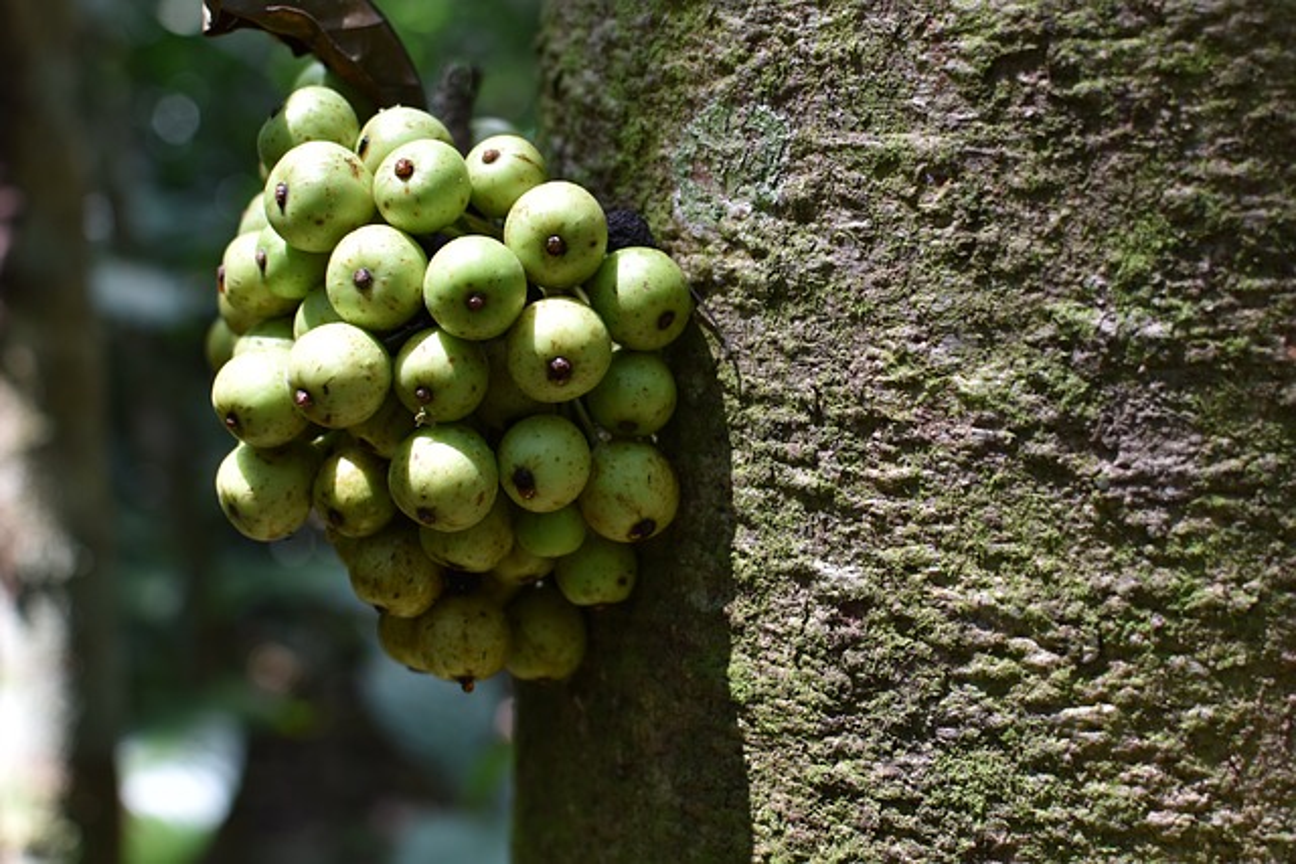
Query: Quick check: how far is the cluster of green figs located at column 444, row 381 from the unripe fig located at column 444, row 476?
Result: 22 mm
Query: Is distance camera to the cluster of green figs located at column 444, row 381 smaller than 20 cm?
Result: No
